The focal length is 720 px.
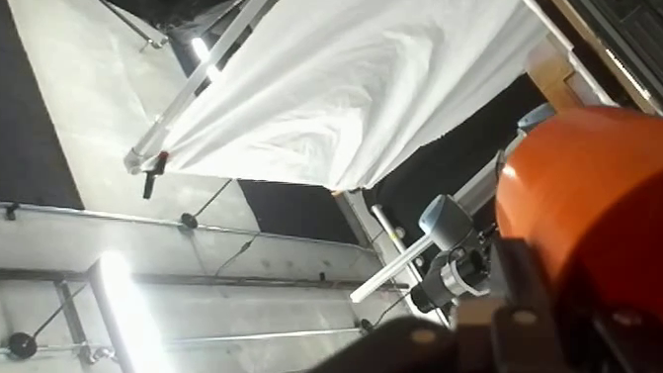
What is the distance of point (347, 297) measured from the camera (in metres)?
5.50

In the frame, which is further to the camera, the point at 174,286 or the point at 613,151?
the point at 174,286

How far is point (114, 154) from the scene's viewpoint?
15.196ft

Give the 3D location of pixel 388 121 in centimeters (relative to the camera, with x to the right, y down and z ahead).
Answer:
(22.2, -25.0, 277.8)

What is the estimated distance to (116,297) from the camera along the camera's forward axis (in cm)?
303.3

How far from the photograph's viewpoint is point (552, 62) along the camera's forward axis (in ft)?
6.99

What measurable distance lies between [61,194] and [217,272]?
1.04m

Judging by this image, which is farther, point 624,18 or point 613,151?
point 624,18

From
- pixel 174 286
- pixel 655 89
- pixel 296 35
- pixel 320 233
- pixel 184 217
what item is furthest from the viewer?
pixel 320 233

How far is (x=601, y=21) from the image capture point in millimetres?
1544

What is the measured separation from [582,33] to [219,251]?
3.48 metres

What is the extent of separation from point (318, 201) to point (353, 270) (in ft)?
2.13

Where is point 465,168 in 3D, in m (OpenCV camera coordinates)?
(0.631, -0.083, 3.352)

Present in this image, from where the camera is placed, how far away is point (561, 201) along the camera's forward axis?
14.9 centimetres

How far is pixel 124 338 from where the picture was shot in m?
2.92

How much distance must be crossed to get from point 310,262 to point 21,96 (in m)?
2.23

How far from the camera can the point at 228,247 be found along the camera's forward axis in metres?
4.83

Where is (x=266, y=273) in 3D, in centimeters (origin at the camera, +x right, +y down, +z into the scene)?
(-43.4, 59.0, 495.5)

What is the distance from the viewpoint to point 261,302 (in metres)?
4.74

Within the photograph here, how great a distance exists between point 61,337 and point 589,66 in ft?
9.08

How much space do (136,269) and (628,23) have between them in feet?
10.47

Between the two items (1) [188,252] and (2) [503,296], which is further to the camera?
(1) [188,252]

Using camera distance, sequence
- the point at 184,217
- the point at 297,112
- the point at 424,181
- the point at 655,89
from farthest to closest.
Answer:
the point at 184,217, the point at 424,181, the point at 297,112, the point at 655,89
